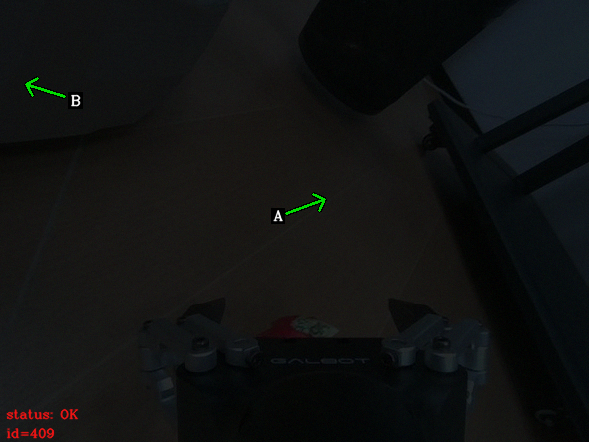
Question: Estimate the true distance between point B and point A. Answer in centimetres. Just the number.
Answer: 31.9

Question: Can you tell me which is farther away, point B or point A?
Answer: point A

